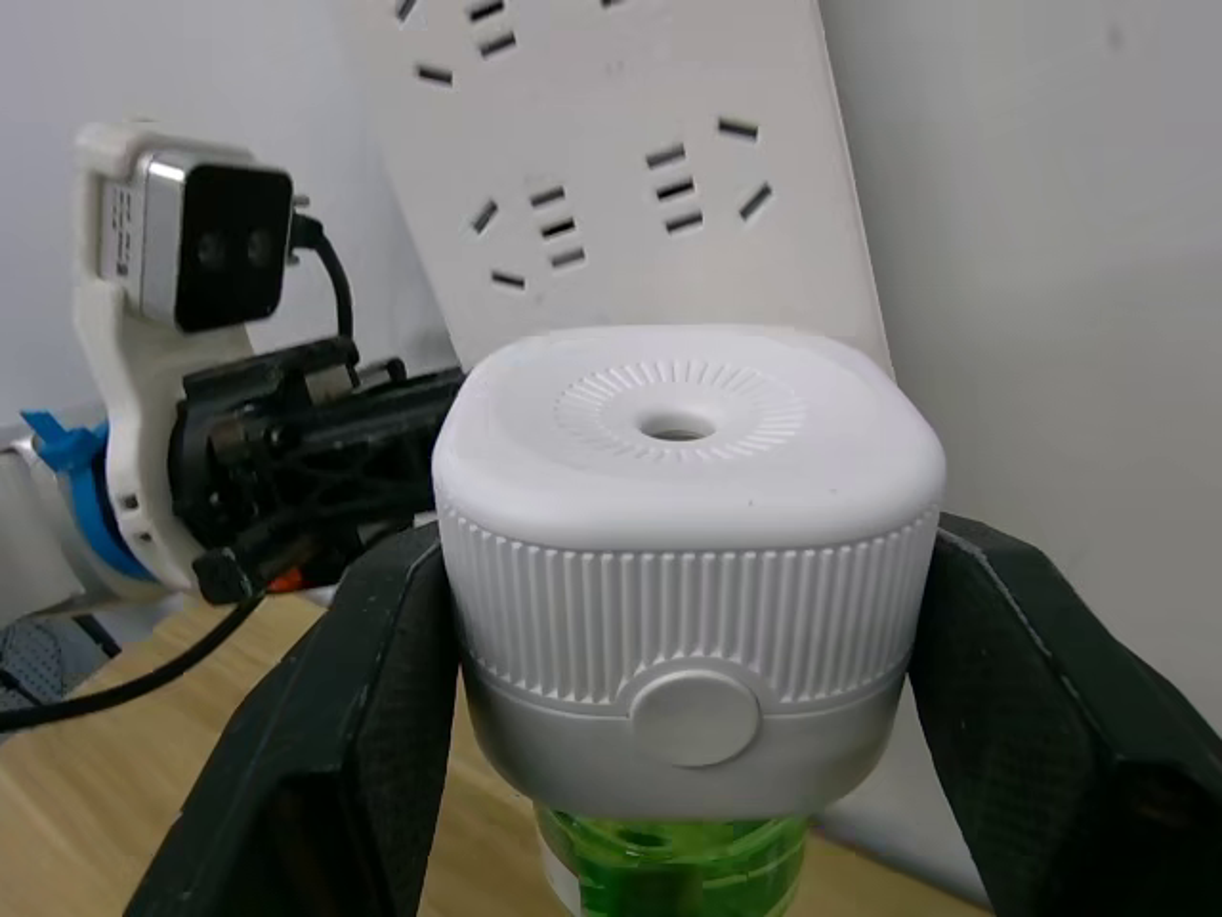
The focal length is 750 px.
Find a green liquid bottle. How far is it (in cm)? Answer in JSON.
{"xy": [608, 868], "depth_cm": 9.2}
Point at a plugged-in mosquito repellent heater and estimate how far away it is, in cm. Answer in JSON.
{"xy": [690, 514], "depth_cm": 6.7}
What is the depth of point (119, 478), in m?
0.179
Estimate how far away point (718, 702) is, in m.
0.072
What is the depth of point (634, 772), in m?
0.077
